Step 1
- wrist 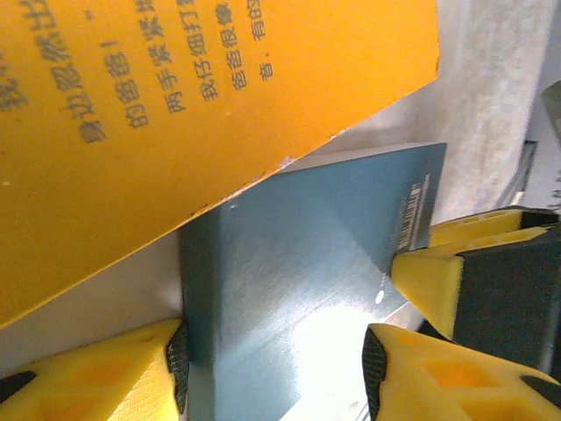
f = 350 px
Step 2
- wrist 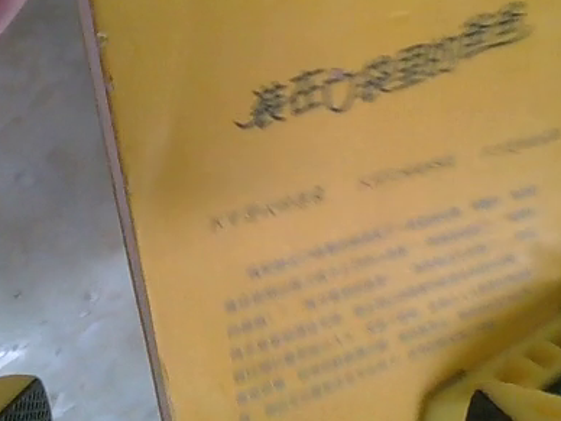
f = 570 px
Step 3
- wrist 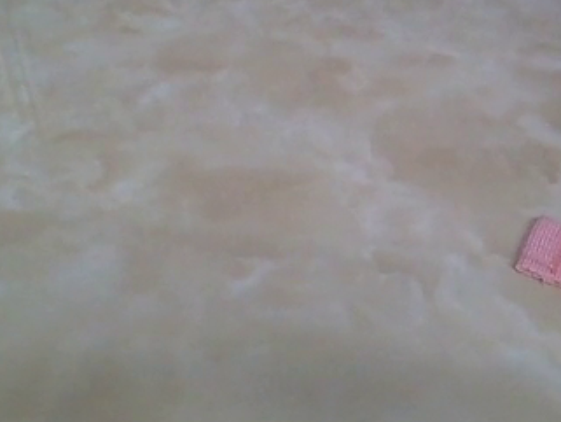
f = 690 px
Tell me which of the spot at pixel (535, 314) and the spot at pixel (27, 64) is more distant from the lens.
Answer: The spot at pixel (27, 64).
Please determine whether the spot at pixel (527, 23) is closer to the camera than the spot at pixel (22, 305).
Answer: No.
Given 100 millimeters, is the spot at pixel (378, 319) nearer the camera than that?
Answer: No.
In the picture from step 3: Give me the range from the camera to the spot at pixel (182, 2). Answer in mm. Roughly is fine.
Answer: 339 millimeters.
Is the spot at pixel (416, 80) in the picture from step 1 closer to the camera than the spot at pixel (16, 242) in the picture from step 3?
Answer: Yes.
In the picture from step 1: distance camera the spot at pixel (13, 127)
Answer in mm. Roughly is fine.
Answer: 42 millimeters.
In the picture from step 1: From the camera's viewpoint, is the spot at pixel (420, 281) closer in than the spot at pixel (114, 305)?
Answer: No.
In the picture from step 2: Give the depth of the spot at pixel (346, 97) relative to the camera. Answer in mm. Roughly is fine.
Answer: 138 millimeters.
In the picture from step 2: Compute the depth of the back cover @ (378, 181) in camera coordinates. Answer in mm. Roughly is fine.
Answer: 150 millimeters.
